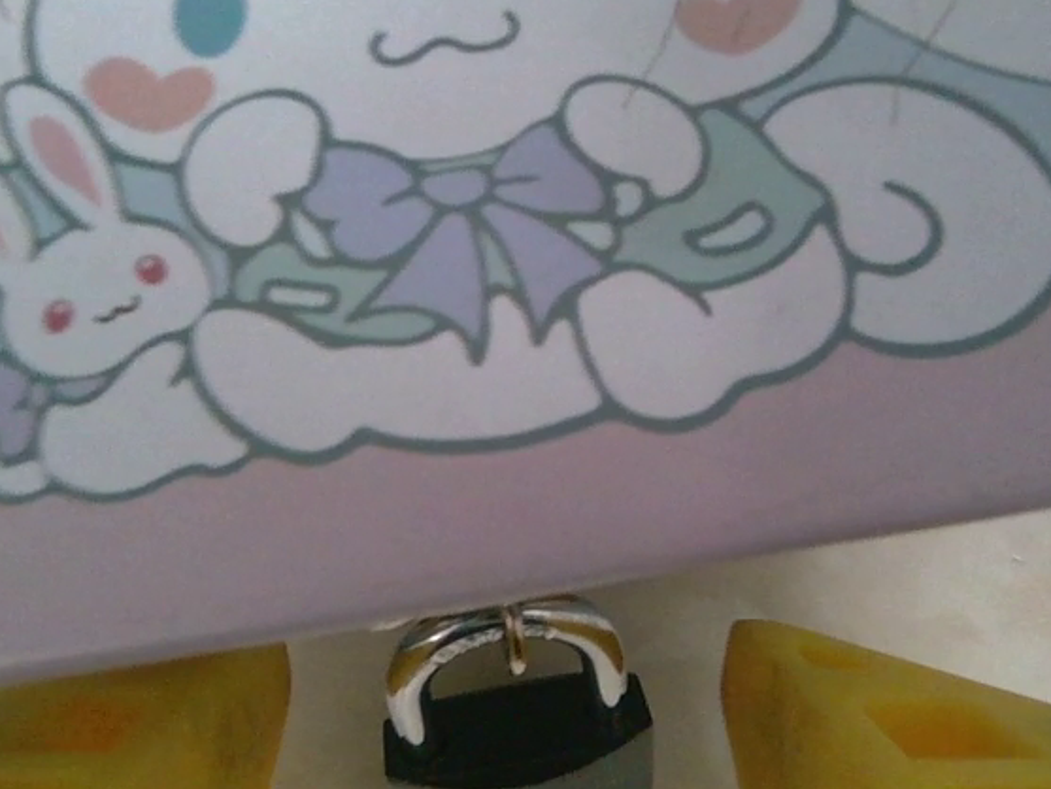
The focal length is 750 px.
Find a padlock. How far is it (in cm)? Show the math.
Location: (514, 763)
Opposite edges: (387, 712), (650, 712)
Apparent size = 650 - 387 = 263 px
Real size ≈ 3.0 cm
Depth = focal length * real size / apparent size = 750 * 3.0 / 263 = 8.6 cm
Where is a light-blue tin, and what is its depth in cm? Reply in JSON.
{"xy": [478, 208], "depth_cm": 5.1}
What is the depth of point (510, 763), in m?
0.08
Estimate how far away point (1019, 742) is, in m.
0.06
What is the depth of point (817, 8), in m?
0.06
